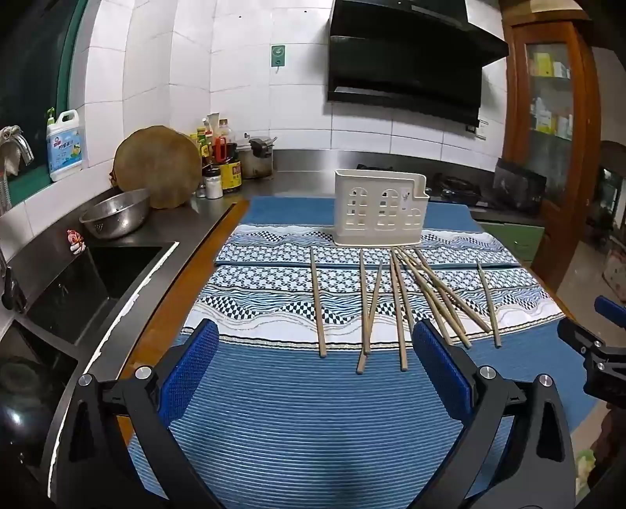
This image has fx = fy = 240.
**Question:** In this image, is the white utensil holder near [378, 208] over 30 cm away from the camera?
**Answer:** Yes.

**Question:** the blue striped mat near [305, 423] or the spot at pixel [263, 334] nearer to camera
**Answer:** The blue striped mat near [305, 423].

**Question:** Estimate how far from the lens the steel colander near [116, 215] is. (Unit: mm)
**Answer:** 505 mm.

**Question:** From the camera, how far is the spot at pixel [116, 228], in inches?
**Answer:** 20.6 in.

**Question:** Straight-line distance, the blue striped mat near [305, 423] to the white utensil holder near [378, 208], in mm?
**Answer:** 376 mm.

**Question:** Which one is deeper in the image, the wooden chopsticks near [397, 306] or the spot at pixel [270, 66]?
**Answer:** The spot at pixel [270, 66].

